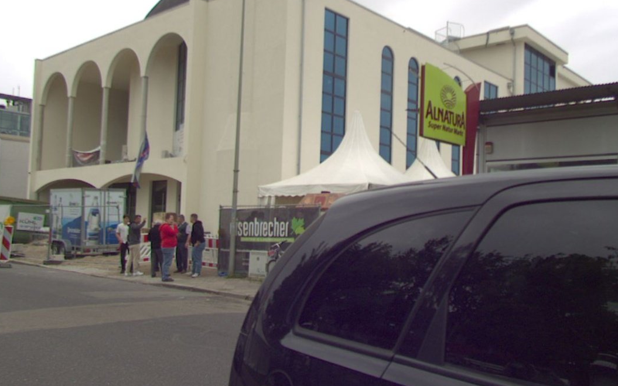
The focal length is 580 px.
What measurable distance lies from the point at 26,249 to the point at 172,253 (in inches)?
604

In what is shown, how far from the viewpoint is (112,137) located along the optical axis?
43055 millimetres

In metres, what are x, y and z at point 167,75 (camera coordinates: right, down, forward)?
(-7.81, -6.28, 32.39)

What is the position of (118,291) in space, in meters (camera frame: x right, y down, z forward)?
(-4.00, 2.02, 12.34)

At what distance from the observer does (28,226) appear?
33.6 meters

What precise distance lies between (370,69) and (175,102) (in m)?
10.9

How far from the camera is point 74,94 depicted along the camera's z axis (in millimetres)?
36376

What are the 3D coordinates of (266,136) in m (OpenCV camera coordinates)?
(-1.78, -2.30, 24.54)

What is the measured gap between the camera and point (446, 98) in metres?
14.1

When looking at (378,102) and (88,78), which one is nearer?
(378,102)

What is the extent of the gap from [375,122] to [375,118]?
0.59 ft

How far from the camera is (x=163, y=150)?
32.2 metres

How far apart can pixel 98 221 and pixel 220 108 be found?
7.90 metres

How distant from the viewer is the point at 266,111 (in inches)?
969

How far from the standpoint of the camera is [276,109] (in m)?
24.2

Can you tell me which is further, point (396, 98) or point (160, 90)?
point (160, 90)

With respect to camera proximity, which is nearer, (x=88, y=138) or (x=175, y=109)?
(x=175, y=109)

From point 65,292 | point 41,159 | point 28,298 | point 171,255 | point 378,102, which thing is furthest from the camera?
point 41,159

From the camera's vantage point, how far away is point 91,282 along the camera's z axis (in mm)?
14757

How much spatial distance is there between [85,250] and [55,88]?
22970 millimetres

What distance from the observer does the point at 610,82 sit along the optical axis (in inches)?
531

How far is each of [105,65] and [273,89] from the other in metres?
13.8

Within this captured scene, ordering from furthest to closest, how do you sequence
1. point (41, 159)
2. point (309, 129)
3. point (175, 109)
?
point (41, 159)
point (175, 109)
point (309, 129)
